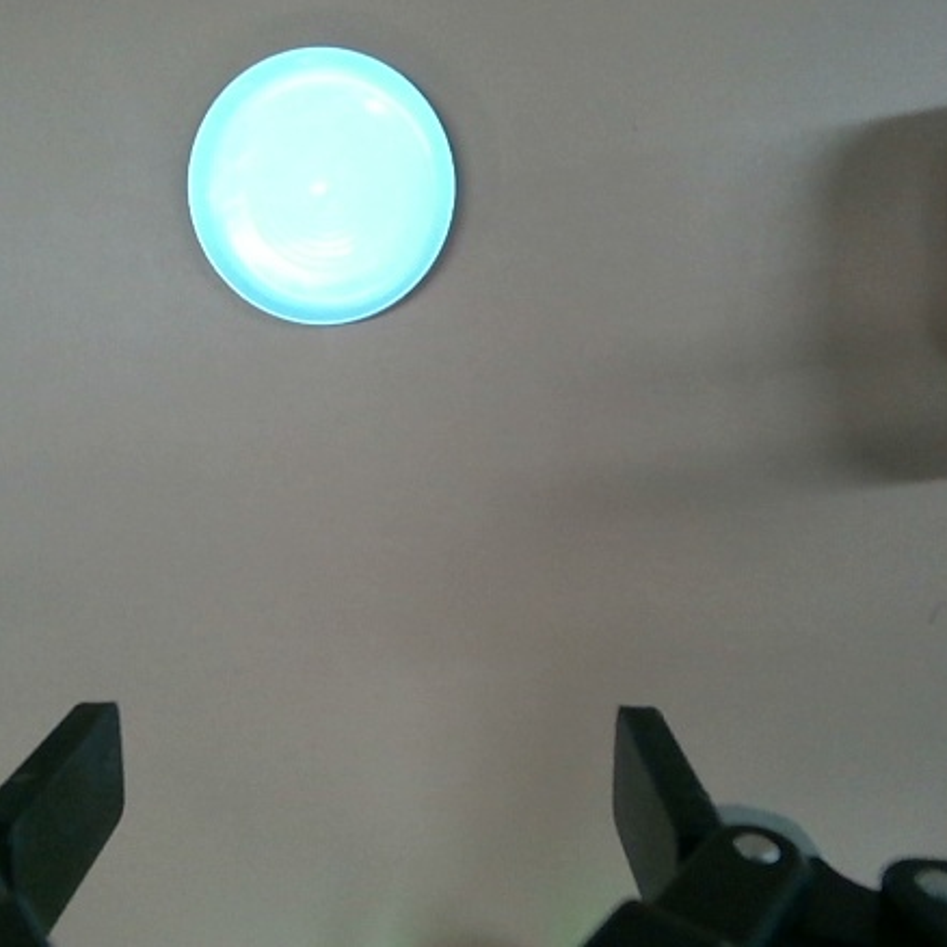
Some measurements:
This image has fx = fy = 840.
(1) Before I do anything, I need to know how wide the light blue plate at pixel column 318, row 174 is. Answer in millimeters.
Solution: The light blue plate at pixel column 318, row 174: about 185 millimeters.
